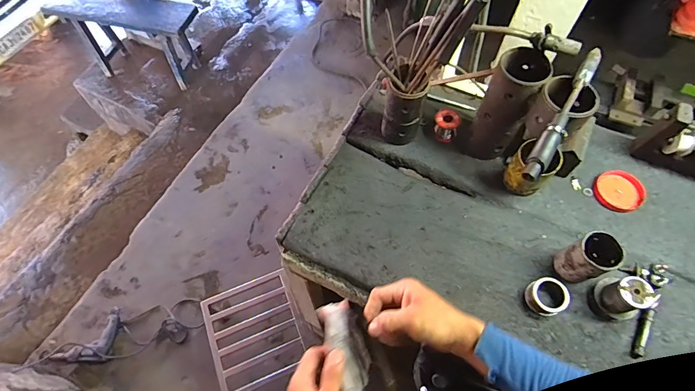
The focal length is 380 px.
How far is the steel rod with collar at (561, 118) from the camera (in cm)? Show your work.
Edges: (601, 51), (527, 180)
True size ≈ 22.6 cm
Apparent size = √((601 − 527)² + (180 − 51)²) = 149 px
Depth = focal length × true size ÷ apparent size = 380 × 22.6 ÷ 149 = 57.6 cm
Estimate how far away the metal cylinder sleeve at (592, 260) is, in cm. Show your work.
Edges: (554, 271), (620, 244)
True size ≈ 12.4 cm
Apparent size = √((620 − 554)² + (271 − 244)²) = 71 px
Depth = focal length × true size ÷ apparent size = 380 × 12.4 ÷ 71 = 66.4 cm
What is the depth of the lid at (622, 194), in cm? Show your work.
Edges: (592, 191), (646, 191)
True size ≈ 11.0 cm
Apparent size = 646 − 592 = 54 px
Depth = focal length × true size ÷ apparent size = 380 × 11.0 ÷ 54 = 77.4 cm
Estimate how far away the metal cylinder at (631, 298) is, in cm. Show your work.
Edges: (593, 301), (661, 295)
True size ≈ 11.6 cm
Apparent size = √((661 − 593)² + (301 − 295)²) = 68 px
Depth = focal length × true size ÷ apparent size = 380 × 11.6 ÷ 68 = 64.8 cm
